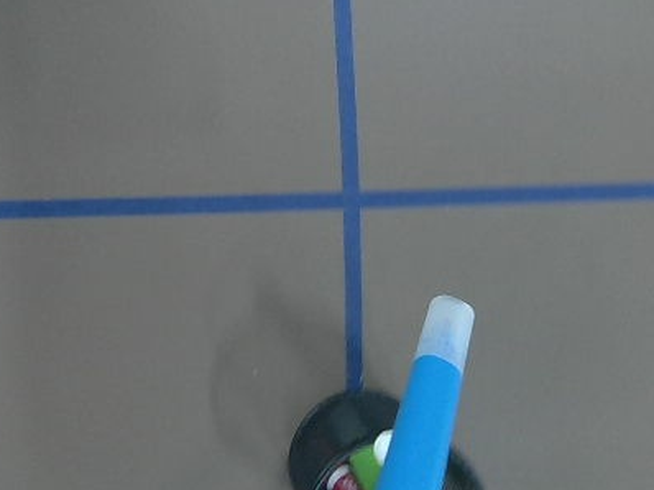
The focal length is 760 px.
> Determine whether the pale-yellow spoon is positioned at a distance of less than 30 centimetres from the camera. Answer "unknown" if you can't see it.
unknown
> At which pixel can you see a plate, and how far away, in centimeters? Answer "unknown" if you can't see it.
unknown
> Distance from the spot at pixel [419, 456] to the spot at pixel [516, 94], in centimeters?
roughly 31.1 centimetres
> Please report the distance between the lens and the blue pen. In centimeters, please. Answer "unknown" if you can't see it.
Estimated at 18.5 centimetres.
